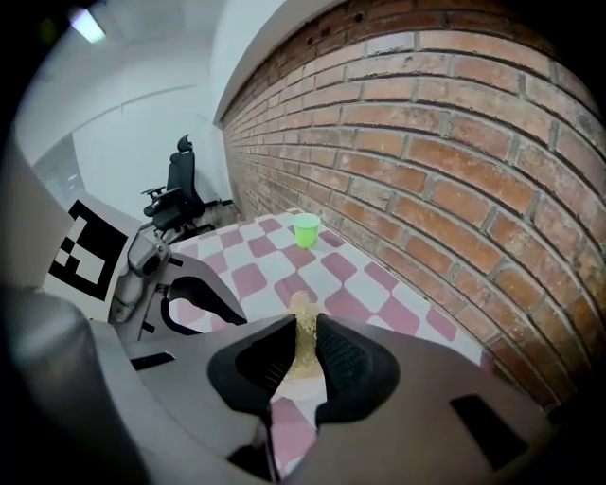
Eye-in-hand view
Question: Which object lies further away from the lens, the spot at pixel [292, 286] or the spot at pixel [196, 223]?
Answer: The spot at pixel [196, 223] sits farther back.

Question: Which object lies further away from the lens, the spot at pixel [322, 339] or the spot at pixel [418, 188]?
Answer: The spot at pixel [418, 188] sits farther back.

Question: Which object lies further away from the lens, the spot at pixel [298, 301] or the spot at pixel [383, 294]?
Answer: The spot at pixel [383, 294] sits farther back.

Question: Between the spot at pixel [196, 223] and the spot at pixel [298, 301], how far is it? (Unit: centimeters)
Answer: Just about 258.9 centimeters.

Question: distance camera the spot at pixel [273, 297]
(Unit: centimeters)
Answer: Maybe 27.8 centimeters.

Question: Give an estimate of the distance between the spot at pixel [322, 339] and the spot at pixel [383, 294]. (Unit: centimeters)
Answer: They're about 25.4 centimeters apart.

